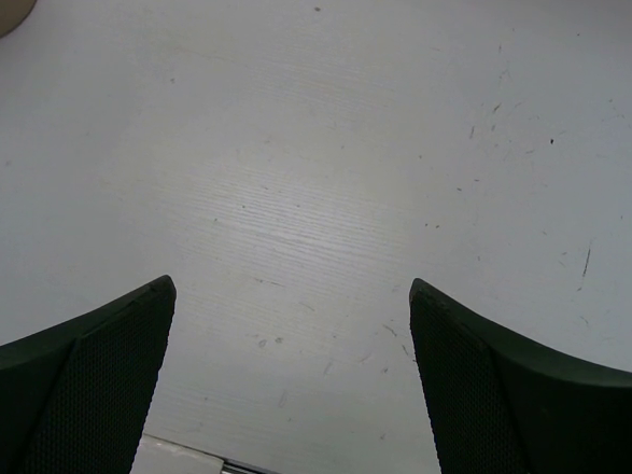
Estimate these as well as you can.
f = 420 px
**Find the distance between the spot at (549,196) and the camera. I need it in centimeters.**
43.0 cm

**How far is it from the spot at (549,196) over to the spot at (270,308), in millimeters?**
302 mm

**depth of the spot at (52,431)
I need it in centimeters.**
7.8 cm

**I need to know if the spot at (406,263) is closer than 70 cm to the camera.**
Yes

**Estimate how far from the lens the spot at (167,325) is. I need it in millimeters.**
140 mm

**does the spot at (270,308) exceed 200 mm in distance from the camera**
Yes

